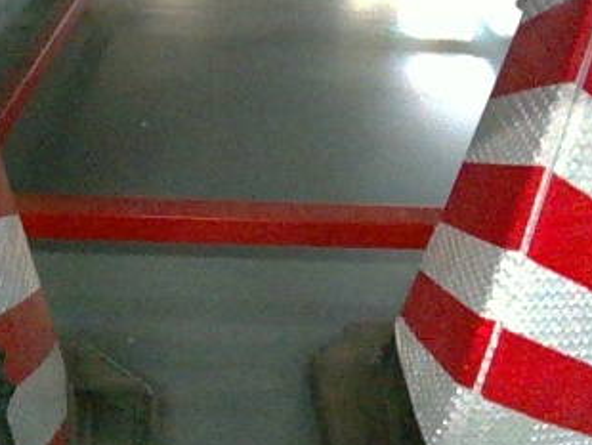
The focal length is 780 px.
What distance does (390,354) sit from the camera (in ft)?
2.712

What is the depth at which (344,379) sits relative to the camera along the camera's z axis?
847 millimetres

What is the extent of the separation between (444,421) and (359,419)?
0.521ft

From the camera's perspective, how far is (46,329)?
650mm

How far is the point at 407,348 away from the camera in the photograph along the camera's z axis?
0.760 metres

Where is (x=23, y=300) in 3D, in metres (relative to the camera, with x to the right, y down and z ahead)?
(-0.205, 0.059, 0.572)

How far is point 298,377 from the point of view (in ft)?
2.868

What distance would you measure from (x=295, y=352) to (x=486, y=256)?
1.161ft

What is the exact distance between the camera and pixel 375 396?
821 mm

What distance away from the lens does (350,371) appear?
85.5 cm

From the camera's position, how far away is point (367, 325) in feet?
3.074

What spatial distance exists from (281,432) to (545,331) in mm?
319

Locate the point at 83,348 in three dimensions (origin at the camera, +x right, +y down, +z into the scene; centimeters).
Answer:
(-22.6, 13.4, 81.4)

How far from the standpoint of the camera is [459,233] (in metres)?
0.669

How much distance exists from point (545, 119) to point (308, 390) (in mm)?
435

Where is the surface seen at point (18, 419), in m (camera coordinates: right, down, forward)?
(-0.196, 0.139, 0.539)
